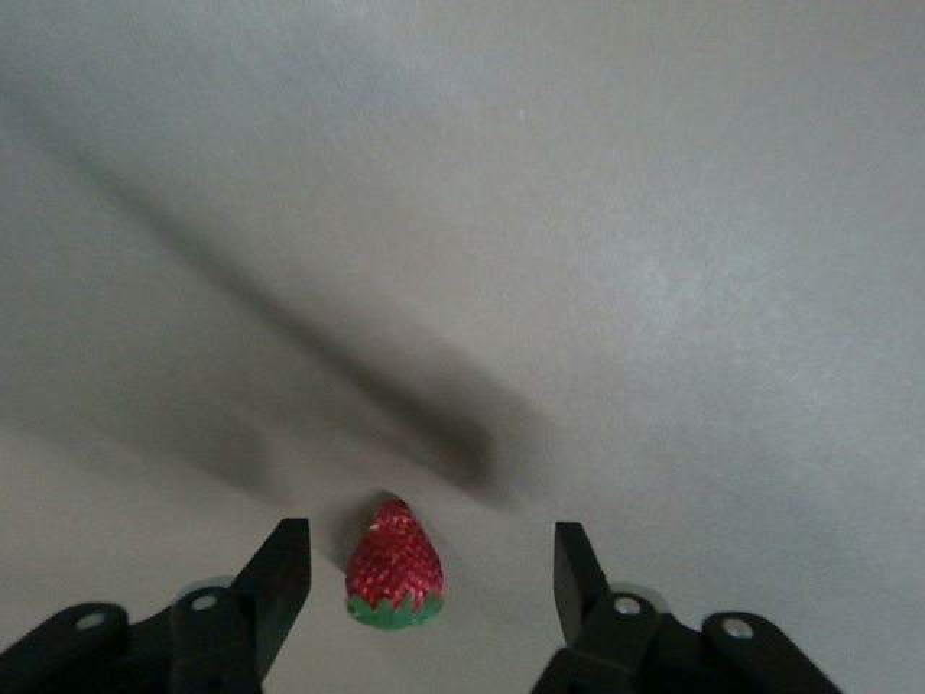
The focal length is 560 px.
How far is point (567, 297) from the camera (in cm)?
16.5
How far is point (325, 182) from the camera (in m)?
0.16
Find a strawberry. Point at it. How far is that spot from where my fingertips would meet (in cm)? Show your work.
Where the fingertips would meet: at (431, 565), depth ≈ 16.4 cm
Strawberry: at (393, 571), depth ≈ 16.4 cm
Ahead = object depth - fingertip depth = 16.4 - 16.4 = 0.0 cm
Right of the fingertips ≈ -1.1 cm
Down from the fingertips ≈ 0.2 cm
Distance = sqrt(ahead^2 + right^2 + down^2) = sqrt(0.0^2 + (-1.1)^2 + 0.2^2) = 1.1 cm
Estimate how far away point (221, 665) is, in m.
0.09
